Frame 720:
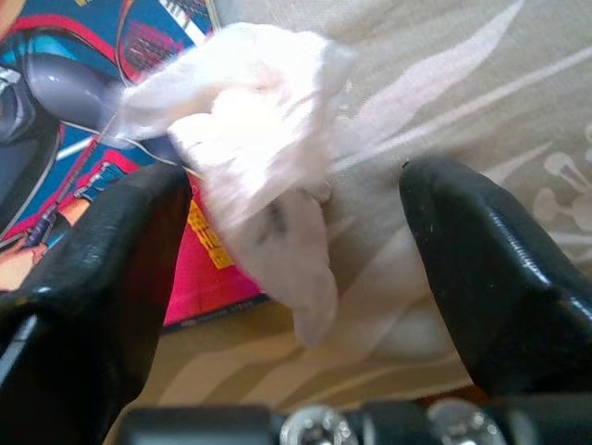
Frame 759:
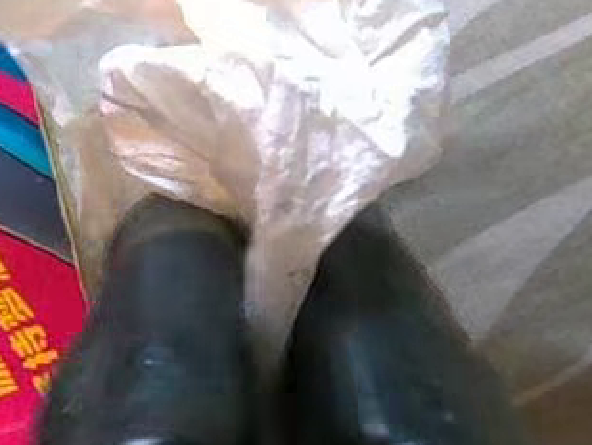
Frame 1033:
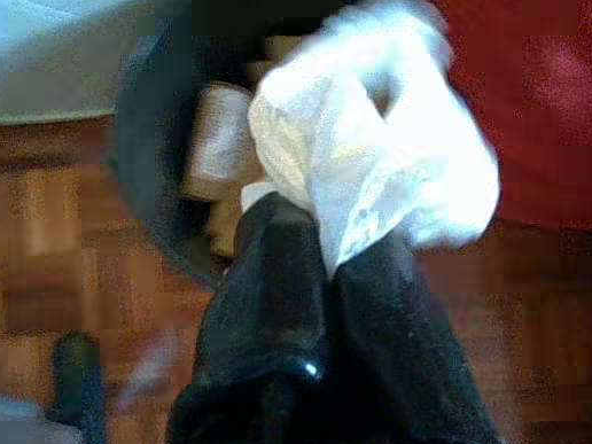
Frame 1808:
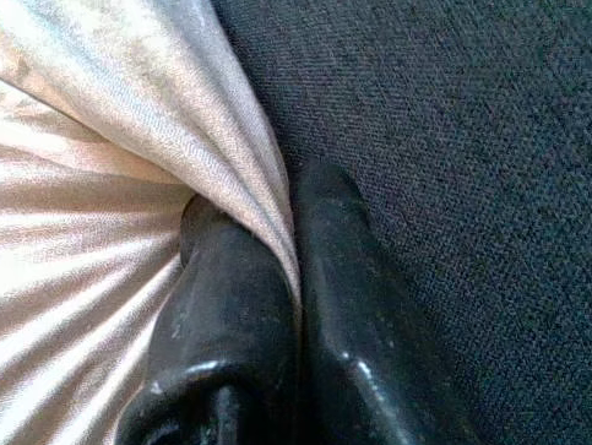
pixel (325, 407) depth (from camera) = 6 centimeters
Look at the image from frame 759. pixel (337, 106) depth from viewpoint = 7 centimeters
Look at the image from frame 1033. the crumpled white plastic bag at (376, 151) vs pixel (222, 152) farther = pixel (222, 152)
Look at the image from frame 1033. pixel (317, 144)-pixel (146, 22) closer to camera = pixel (317, 144)
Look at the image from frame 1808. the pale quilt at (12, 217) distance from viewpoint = 9 centimeters
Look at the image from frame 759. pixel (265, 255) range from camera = 7 centimeters
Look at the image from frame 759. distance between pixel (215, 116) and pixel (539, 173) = 5 centimeters
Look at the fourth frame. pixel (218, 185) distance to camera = 7 centimeters
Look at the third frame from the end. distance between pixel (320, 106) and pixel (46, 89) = 4 centimeters
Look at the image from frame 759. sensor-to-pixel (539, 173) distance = 10 centimeters
